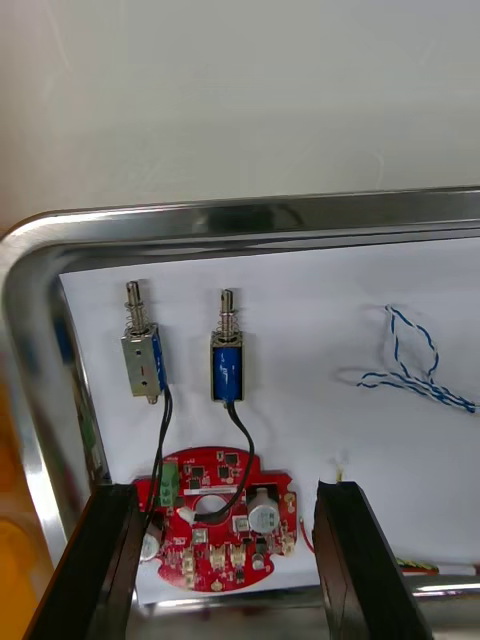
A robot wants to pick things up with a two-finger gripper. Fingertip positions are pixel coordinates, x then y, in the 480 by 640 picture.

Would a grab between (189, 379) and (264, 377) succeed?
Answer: Yes

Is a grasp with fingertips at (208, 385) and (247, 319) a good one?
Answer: No

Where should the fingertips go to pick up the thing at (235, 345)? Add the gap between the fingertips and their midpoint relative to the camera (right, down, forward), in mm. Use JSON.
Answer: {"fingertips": [[187, 361], [266, 360]], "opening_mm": 37, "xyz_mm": [-1, 24, 185]}

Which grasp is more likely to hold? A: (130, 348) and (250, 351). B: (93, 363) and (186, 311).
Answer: B

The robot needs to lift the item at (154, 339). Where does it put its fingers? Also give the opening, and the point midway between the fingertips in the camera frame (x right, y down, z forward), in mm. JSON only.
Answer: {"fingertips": [[108, 362], [187, 353]], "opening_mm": 37, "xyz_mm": [-38, 22, 183]}

